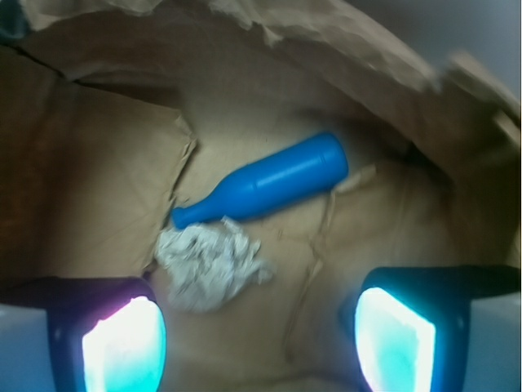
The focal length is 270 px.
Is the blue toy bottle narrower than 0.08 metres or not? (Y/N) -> Y.
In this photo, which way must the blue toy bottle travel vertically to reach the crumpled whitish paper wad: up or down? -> Down.
